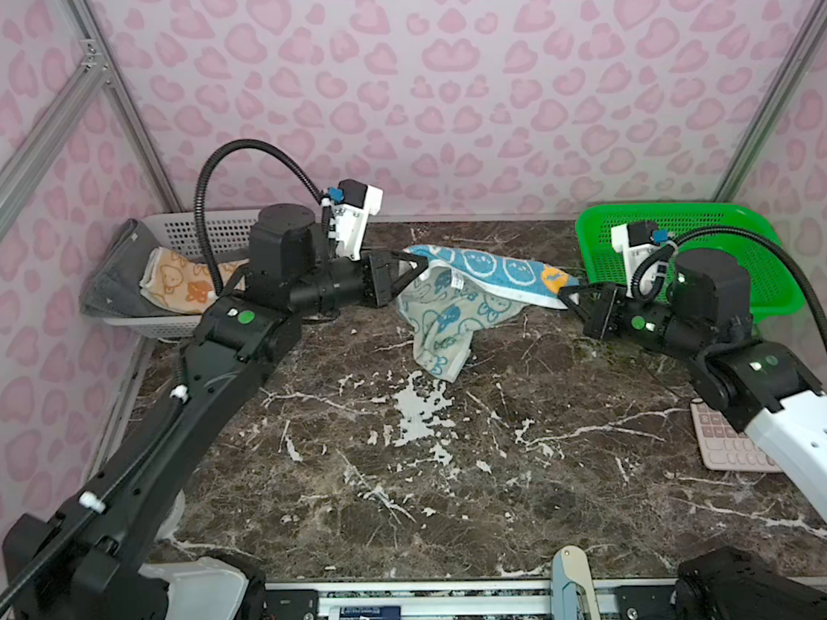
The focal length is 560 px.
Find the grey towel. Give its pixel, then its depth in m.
(114, 287), 0.948 m
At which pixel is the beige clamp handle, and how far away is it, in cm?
(575, 565), 76.4 cm
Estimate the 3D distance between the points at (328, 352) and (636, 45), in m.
0.769
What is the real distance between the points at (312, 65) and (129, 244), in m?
0.454
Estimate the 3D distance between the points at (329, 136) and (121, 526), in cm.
82.6
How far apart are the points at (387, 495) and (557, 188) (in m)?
0.720
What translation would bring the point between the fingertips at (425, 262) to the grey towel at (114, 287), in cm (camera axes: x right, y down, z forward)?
-52.6, 4.0, 24.5
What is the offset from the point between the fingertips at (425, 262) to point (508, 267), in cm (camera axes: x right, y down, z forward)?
10.9, 0.7, 2.5
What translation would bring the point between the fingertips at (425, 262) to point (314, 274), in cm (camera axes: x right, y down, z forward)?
-12.1, 1.4, -9.6
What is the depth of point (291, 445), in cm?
90.8
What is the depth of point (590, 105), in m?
1.067
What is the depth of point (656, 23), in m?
0.937
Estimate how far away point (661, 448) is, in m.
0.900
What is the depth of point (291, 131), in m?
1.095
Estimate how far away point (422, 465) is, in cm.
88.5
